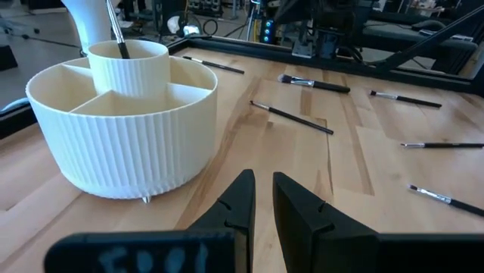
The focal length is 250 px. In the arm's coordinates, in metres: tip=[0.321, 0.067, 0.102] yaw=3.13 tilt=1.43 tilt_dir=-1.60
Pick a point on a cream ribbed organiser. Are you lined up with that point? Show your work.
Cream ribbed organiser: at (124, 124)
Spot straight below the gripper: below the picture
Error right in the picture ≈ -0.089 m
Error up in the picture ≈ 0.059 m
Picture right, in the arm's axes = (cos(yaw), sin(yaw)) = (cos(3.13), sin(3.13)) = (-1.000, 0.012)
Picture up, in the arm's axes = (-sin(yaw), cos(yaw)) = (-0.012, -1.000)
Move = error right · picture right + error up · picture up = -0.089 · (-1.000, 0.012) + 0.059 · (-0.012, -1.000) = (0.088, -0.060) m
Goal = tip + move = (0.321, 0.067) + (0.088, -0.060) = (0.409, 0.007) m
Distance to move = √(0.088² + (-0.060)²) = 0.107 m
Lined up (within 0.02 m)? 0.107 ≥ 0.02, so no
